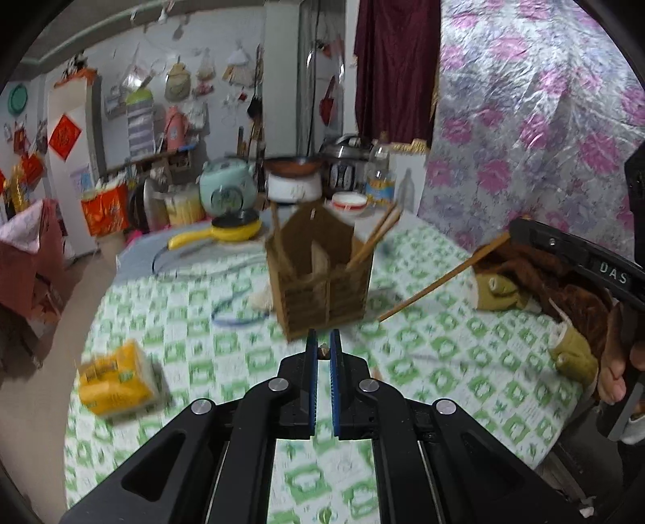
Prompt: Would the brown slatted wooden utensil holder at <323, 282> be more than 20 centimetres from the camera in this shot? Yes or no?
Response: Yes

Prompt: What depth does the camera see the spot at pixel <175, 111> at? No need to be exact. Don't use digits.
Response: One hundred thirty-seven centimetres

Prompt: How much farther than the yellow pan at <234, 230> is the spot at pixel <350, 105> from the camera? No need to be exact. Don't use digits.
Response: Forty-nine centimetres

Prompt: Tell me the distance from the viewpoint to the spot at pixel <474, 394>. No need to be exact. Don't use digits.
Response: Twenty-nine centimetres

